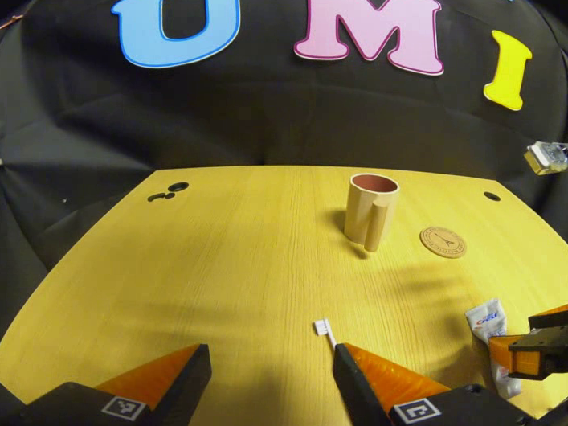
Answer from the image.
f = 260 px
pixel column 169, row 336 depth from viewpoint (cm):
24.6
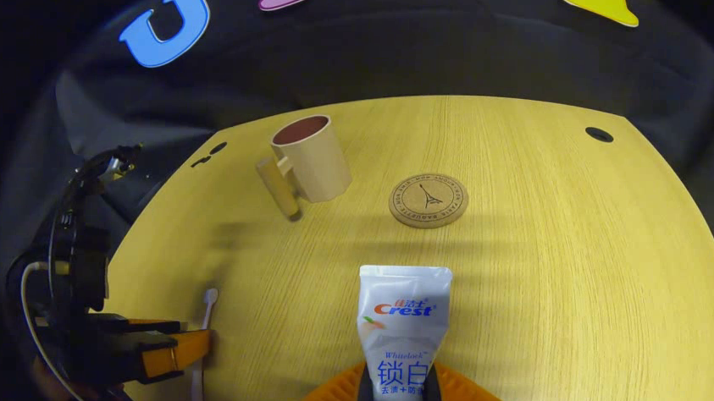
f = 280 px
pixel column 528, row 101 depth from viewpoint (cm):
44.7
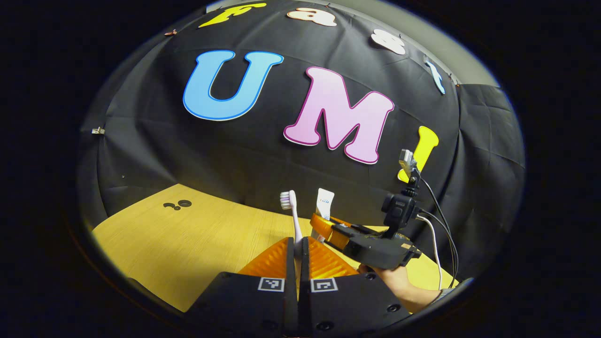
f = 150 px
the counter at pixel column 187, row 244 depth from viewpoint (cm):
25.7
